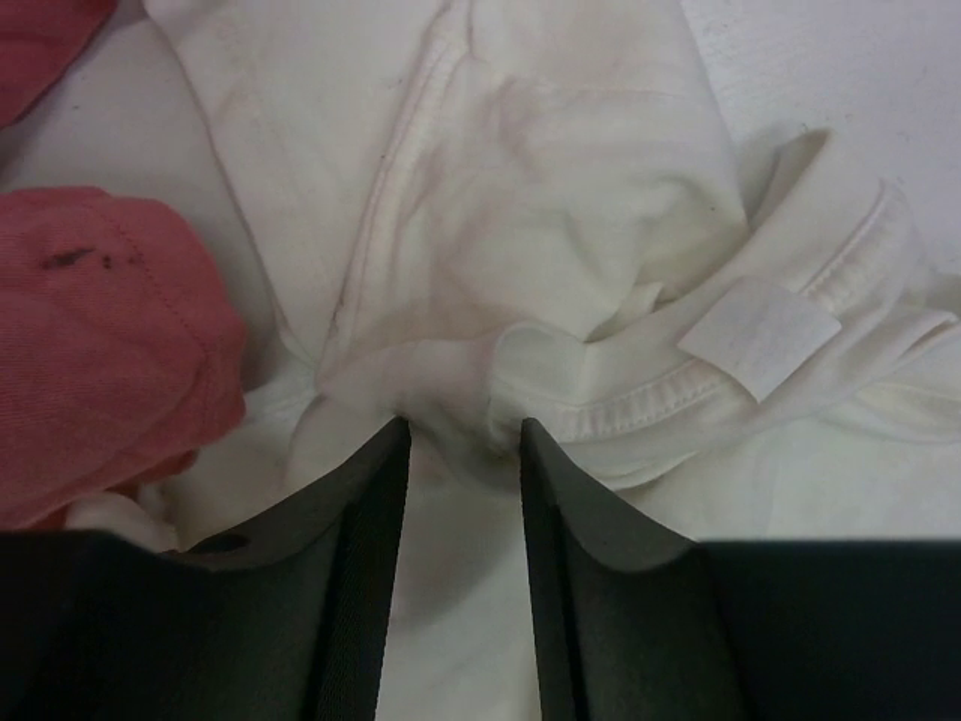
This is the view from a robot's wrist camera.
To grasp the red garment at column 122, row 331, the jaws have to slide left.
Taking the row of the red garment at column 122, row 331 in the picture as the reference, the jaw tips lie below it.
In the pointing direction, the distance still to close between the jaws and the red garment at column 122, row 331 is 0.013 metres.
